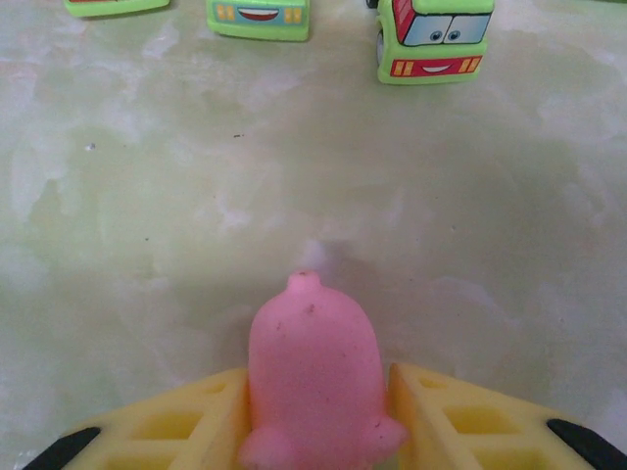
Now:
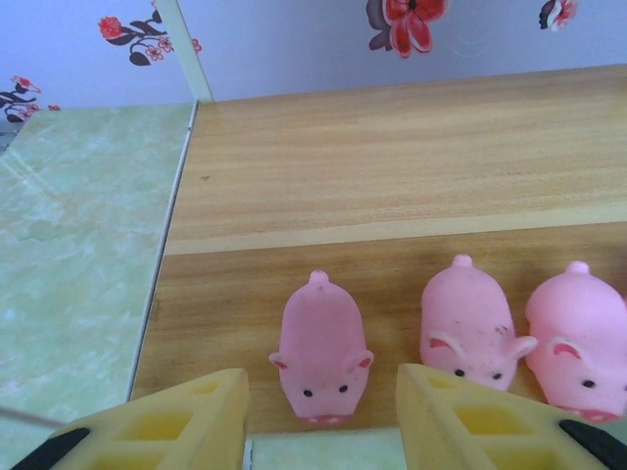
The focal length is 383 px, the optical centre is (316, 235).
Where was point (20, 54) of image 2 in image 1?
out of view
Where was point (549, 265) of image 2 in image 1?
out of view
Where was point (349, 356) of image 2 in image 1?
moved
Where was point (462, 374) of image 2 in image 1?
moved
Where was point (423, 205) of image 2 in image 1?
out of view
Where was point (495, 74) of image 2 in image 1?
out of view
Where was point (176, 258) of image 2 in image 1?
out of view
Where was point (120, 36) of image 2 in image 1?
out of view
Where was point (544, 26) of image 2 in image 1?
out of view
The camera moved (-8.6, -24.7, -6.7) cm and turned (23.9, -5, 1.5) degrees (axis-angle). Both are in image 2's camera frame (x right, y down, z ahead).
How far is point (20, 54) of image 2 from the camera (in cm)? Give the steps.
Match in image 1: out of view, so can't triangulate
Depth ≈ 47.4 cm
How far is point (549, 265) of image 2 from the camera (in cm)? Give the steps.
Match in image 1: out of view, so can't triangulate
Depth ≈ 16.0 cm
